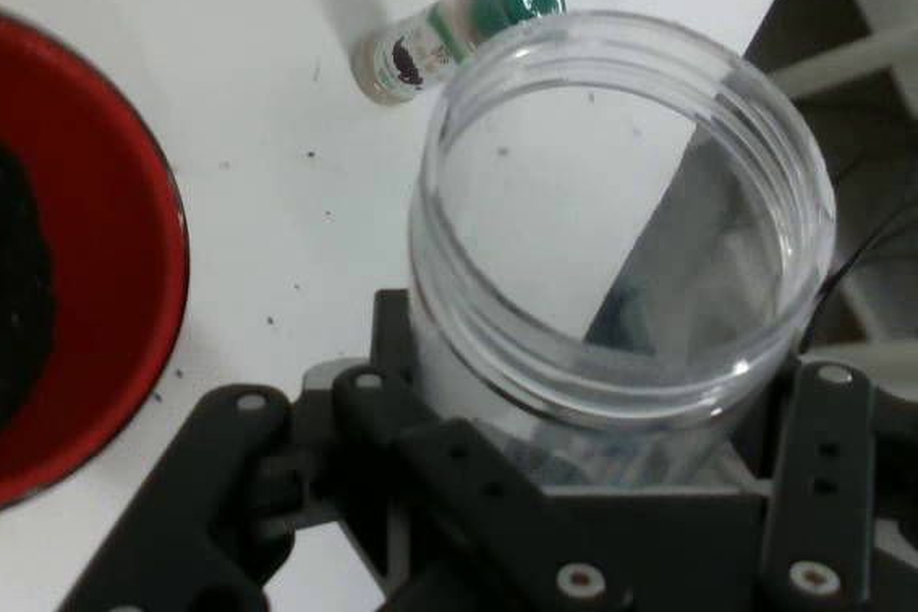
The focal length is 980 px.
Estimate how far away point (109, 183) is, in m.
0.334
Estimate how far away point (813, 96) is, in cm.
125.8
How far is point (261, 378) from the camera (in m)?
0.408
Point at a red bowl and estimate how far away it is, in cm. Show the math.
Location: (149, 323)
Edge pixels: (35, 29), (35, 491)
Apparent span = 491 − 29 = 462 px
Actual span ≈ 14.1 cm
Depth = focal length × actual span / apparent span = 980 × 14.1 / 462 = 29.9 cm
